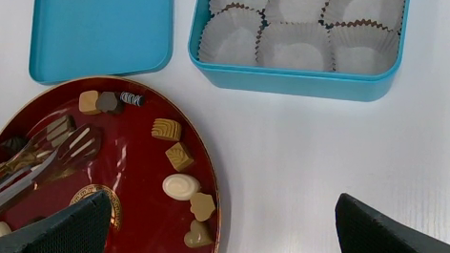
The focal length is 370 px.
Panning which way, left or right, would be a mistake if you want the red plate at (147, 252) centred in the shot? Right
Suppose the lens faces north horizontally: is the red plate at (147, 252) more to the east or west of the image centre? West
